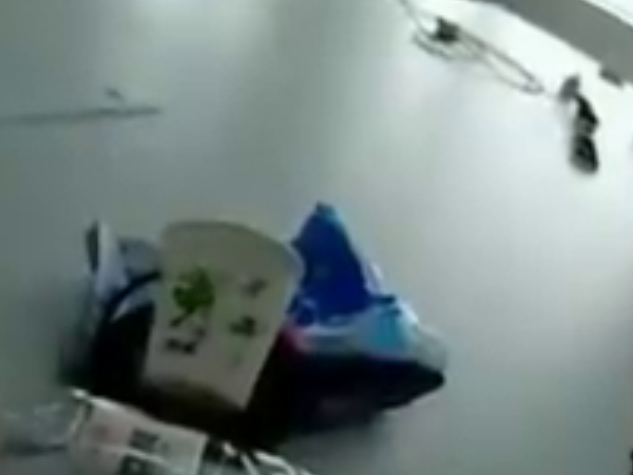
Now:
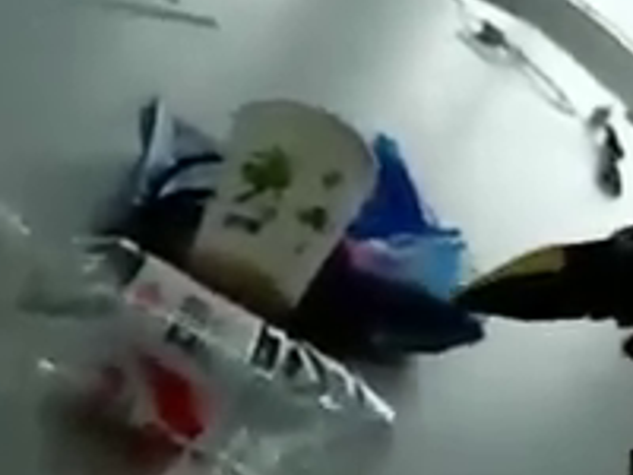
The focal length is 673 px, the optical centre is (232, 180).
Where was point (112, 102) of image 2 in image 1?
[64, 221]
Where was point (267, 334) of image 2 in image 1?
[211, 447]
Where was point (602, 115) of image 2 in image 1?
[573, 85]
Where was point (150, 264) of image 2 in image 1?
[98, 407]
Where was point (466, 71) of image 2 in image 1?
[428, 75]
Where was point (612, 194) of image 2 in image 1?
[589, 171]
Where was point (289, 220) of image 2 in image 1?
[221, 334]
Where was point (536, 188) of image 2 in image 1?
[510, 185]
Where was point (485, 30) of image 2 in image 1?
[440, 27]
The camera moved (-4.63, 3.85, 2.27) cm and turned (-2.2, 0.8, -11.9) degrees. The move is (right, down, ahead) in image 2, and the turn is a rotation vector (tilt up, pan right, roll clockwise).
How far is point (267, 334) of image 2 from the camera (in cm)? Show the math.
Same point in image 1: (211, 447)
Lens distortion: too large to triangulate
Depth ≈ 24.1 cm
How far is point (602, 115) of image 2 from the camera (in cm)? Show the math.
Same point in image 1: (573, 85)
Lens distortion: too large to triangulate
Depth ≈ 122.7 cm
